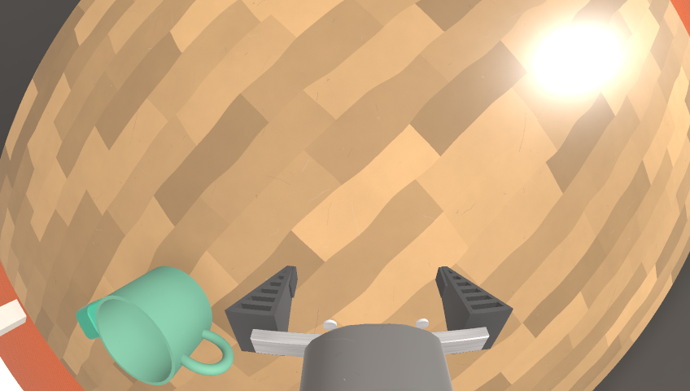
fingertip-to-mug distance: 0.16 metres
the plug alignment move from the gripper axis: Left 0.28 metres and down 0.10 metres
gripper lateral delta to point (45, 157): Left 0.39 metres
point (281, 386) position wrt fingertips: Left 0.08 metres, down 0.18 metres and forward 0.02 metres
wrist-cam vertical offset from the tool axis to point (45, 157): Up 0.04 metres
point (79, 16) lateral side vs the fingertips: Left
